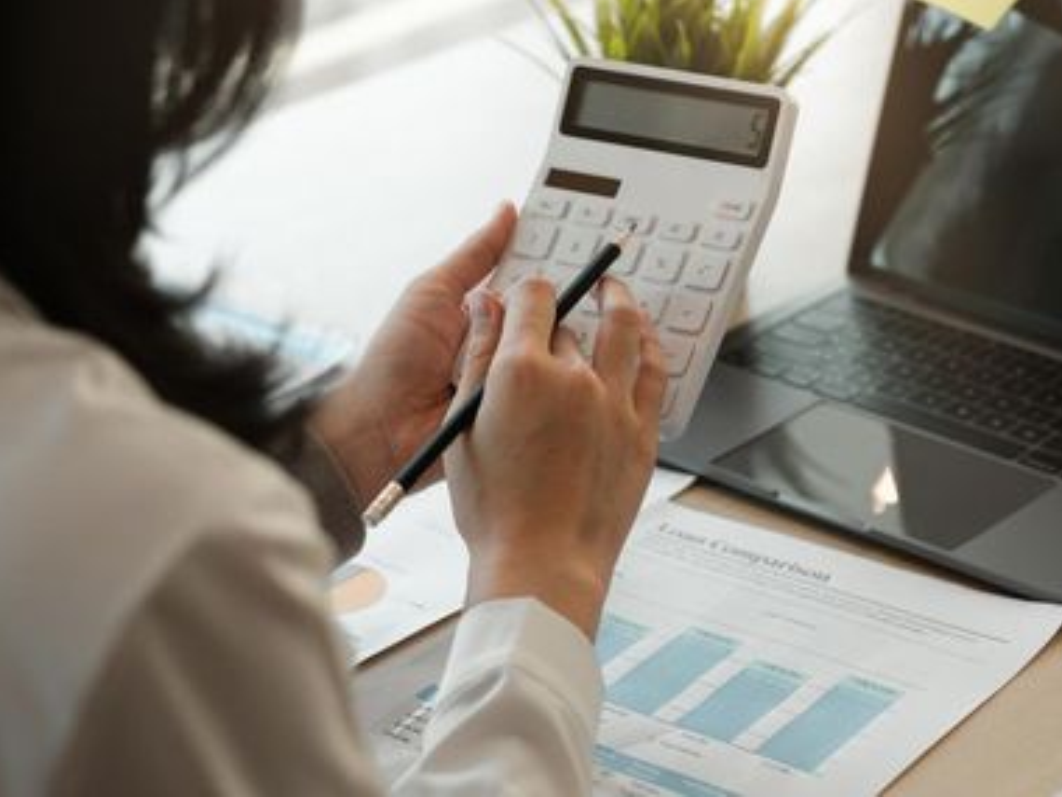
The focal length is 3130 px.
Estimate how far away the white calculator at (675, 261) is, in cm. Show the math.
Edge pixels: (785, 93), (663, 438)
Real span ≈ 17.5 cm
Span in pixels = √((785 - 663)² + (438 - 93)²) = 366 px
Depth = focal length × real span / span in pixels = 3130 × 17.5 / 366 = 149.7 cm
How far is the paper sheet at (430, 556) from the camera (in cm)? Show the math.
Edge pixels: (349, 661), (692, 478)
Real span ≈ 18.5 cm
Span in pixels = √((692 - 349)² + (661 - 478)²) = 389 px
Depth = focal length × real span / span in pixels = 3130 × 18.5 / 389 = 148.9 cm
